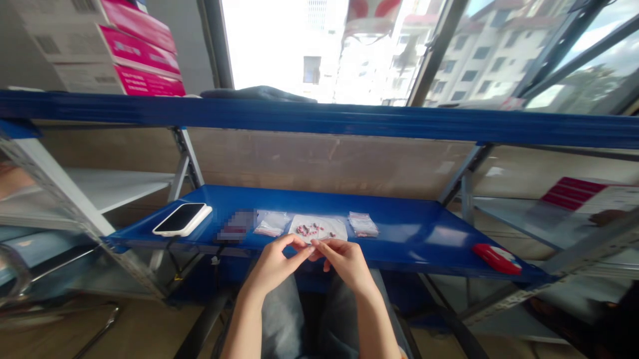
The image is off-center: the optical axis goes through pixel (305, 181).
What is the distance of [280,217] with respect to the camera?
516mm

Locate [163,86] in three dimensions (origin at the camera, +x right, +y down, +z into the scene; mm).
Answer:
(-250, -222, 281)

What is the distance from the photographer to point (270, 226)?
0.475 metres

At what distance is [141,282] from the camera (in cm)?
57.0

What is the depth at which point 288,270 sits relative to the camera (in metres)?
0.244

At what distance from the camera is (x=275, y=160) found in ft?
4.162

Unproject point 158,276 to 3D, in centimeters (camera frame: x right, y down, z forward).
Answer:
(-55.3, 48.2, 60.1)

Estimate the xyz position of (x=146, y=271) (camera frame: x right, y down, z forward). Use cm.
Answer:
(-55.2, 42.0, 55.5)

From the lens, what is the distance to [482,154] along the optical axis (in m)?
0.602

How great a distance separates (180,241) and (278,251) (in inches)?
13.10

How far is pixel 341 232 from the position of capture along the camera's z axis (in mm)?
478

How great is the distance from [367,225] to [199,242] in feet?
1.686

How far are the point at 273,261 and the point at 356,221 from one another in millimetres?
359

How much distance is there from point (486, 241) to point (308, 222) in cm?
58.8

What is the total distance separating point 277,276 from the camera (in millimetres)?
235

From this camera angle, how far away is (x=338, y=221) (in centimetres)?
52.6
